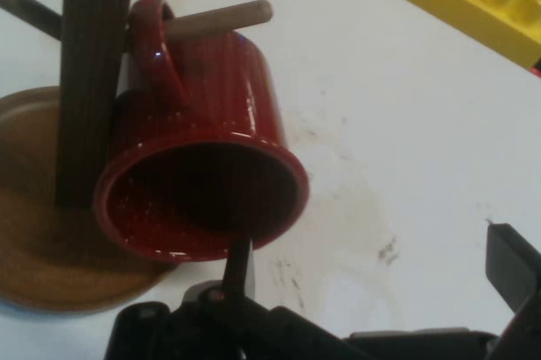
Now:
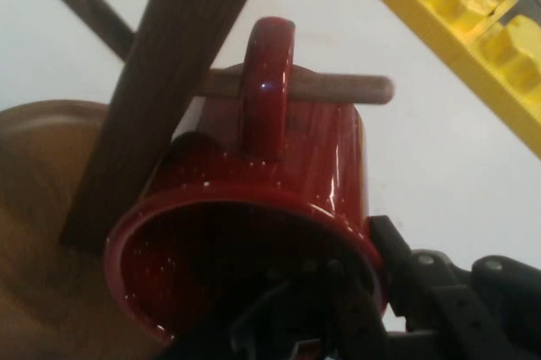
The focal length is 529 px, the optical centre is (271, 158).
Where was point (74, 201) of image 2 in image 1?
[56, 166]
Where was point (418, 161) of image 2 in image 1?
[348, 64]
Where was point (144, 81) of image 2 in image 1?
[79, 51]
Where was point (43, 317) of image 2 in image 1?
[62, 263]
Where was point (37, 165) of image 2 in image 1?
[17, 150]
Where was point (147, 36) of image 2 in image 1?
[70, 15]
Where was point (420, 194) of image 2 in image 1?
[355, 91]
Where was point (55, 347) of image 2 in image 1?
[79, 282]
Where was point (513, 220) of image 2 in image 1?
[442, 93]
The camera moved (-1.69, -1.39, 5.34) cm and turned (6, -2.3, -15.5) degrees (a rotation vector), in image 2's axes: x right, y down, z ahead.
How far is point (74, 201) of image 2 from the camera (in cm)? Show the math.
Same point in image 1: (56, 166)
Lens distortion: small
Without the rotation = (56, 166) rotated by (-6, 2.3, 15.5) degrees = (78, 166)
Shift in y = 166 - 201 = -35 px
Pixels from centre = 166 - 158 = 8 px
Depth = (focal length * move down - pixels from centre * move ahead) / shift = (529 * (-1.39) - 8 * 5.34) / (-35) = (-735.31 - 42.72) / (-35) = -778.03 / (-35) = 22.2 cm
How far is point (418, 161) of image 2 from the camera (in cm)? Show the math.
Same point in image 1: (348, 64)
Lens distortion: small
Without the rotation = (348, 64) rotated by (-6, 2.3, 15.5) degrees = (384, 146)
Shift in x = 384 - 418 = -34 px
Pixels from centre = 384 - 271 = 113 px
Depth = (focal length * move right - pixels from centre * move ahead) / shift = (529 * (-1.69) - 113 * 5.34) / (-34) = (-894.01 - 603.42) / (-34) = -1497.43 / (-34) = 44.0 cm
